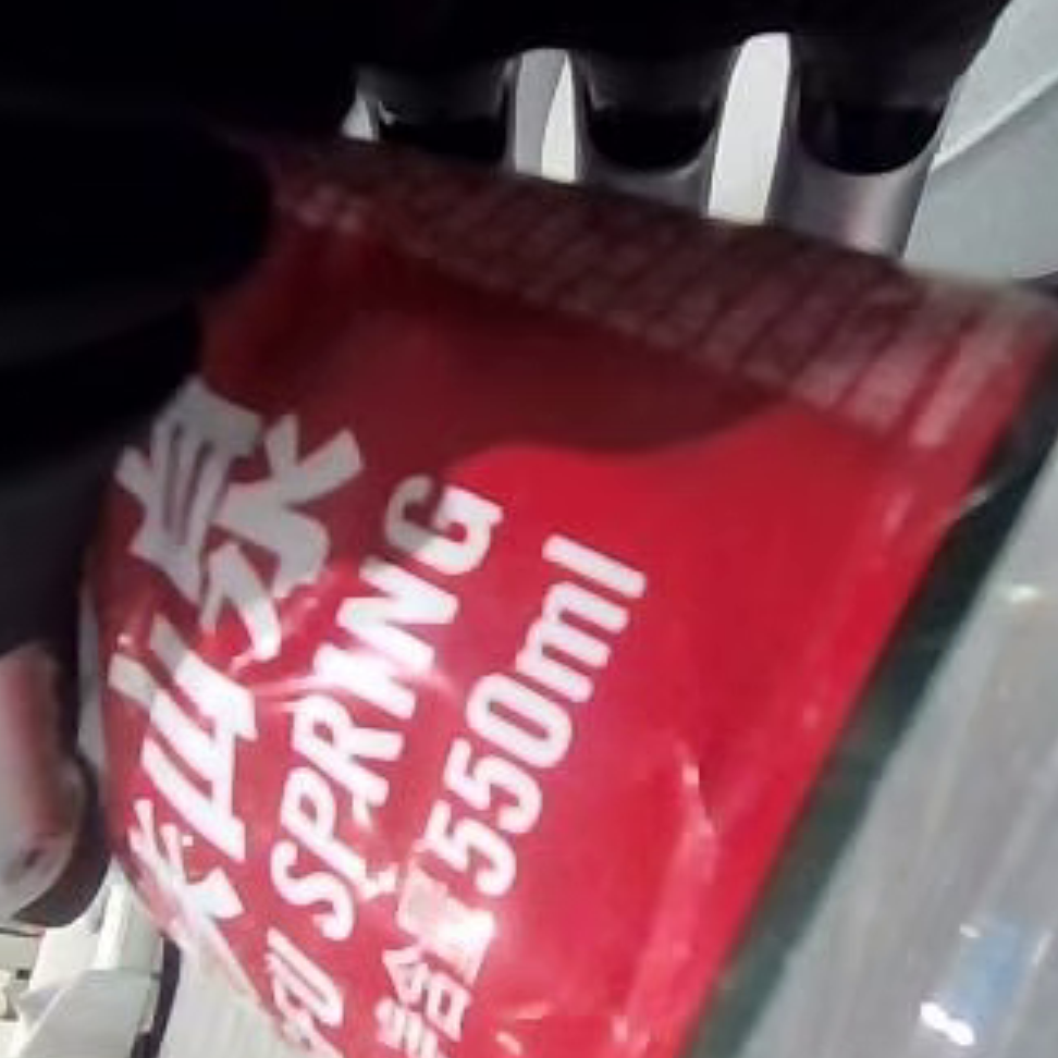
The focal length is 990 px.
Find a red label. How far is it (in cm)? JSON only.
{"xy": [501, 602], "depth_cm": 6.5}
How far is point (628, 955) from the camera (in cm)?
6.2
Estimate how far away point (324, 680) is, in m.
0.07
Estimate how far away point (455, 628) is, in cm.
6.5
